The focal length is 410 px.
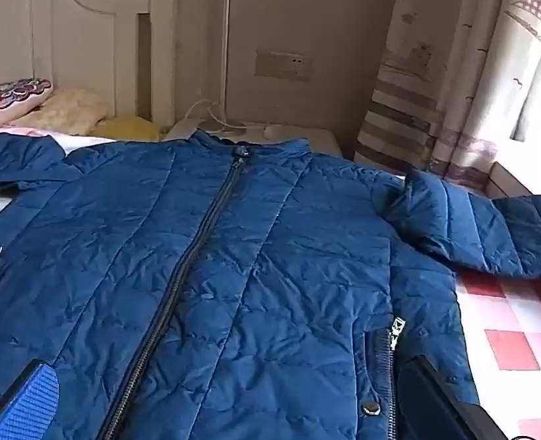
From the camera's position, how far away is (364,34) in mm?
1177

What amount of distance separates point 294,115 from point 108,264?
3.507 feet

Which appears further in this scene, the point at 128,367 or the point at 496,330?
the point at 496,330

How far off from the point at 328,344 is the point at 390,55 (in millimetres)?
916

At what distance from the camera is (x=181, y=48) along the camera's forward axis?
1198mm

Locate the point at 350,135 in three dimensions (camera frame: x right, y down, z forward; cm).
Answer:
(26.8, -28.3, 133.7)

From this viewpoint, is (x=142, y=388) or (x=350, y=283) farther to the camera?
(x=350, y=283)

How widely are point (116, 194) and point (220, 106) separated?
34.15 inches

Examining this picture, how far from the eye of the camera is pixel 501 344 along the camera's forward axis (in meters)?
0.340

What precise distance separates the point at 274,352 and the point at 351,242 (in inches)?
6.80

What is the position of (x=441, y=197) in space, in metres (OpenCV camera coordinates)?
(0.201, -0.029, 0.453)

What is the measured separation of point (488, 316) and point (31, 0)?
1482 mm

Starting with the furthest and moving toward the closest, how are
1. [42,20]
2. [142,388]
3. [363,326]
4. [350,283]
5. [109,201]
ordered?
1. [42,20]
2. [109,201]
3. [350,283]
4. [363,326]
5. [142,388]

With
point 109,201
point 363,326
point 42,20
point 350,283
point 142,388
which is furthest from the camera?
point 42,20

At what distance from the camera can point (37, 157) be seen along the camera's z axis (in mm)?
500

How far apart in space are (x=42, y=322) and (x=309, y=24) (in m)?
1.176

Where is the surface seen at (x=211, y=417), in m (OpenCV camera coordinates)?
(-0.032, 0.112, 0.211)

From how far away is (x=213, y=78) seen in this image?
1.247 metres

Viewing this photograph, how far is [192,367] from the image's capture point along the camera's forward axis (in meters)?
0.244

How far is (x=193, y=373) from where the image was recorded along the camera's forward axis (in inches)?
9.44

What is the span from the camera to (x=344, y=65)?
1233 millimetres

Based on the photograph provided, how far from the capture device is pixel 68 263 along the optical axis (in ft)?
1.072

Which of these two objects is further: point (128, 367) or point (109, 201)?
point (109, 201)
